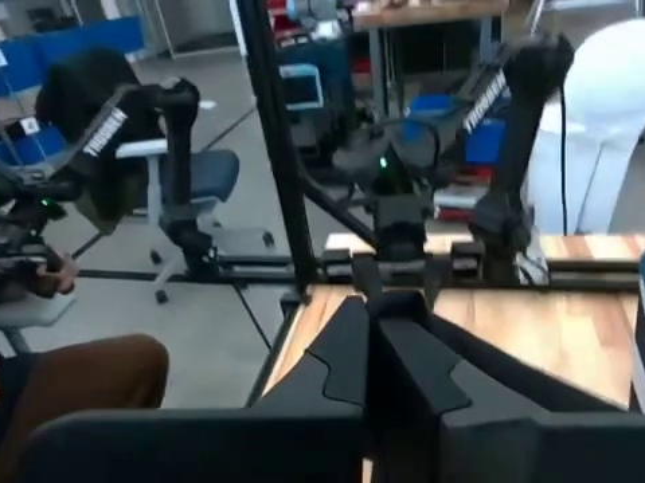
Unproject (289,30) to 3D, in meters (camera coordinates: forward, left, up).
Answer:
(2.532, 0.190, 1.225)

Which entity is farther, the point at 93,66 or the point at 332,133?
the point at 332,133

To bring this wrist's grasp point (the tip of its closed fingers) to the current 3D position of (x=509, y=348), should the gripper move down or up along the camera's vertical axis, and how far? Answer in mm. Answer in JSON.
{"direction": "down", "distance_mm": 144}

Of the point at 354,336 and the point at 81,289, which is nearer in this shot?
the point at 354,336

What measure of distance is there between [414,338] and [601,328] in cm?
72.4

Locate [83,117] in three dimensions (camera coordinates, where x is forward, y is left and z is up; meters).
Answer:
(1.685, 0.919, 0.478)

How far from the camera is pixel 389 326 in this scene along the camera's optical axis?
0.289ft

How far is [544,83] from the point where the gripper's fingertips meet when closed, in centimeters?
64.4

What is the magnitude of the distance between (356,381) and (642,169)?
3.035 m

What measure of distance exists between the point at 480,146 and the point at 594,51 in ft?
2.137

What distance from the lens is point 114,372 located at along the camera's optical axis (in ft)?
2.792

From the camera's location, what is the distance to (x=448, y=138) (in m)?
0.546

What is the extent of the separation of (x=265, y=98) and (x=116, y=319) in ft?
5.704

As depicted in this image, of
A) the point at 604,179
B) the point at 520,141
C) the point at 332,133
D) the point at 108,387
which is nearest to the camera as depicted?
the point at 520,141

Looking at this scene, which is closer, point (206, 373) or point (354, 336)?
point (354, 336)

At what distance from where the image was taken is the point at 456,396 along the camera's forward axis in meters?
0.062

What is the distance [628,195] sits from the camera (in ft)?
7.461

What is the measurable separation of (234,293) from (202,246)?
1.212m

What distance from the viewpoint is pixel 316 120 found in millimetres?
2731

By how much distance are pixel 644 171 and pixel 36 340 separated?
329.4 centimetres

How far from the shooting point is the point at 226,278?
3.027 ft

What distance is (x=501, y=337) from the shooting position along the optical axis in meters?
0.681

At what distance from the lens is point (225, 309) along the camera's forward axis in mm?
1993

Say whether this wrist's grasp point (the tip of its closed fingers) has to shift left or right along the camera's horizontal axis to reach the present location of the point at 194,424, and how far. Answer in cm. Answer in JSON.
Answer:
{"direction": "left", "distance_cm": 2.2}

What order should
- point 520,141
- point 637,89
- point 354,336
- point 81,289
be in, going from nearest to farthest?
point 354,336, point 520,141, point 637,89, point 81,289

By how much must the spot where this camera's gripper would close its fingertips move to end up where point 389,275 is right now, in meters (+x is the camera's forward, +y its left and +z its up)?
(0.386, -0.064, -0.019)

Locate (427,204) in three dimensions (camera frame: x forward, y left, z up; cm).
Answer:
(48.7, -11.8, 4.1)
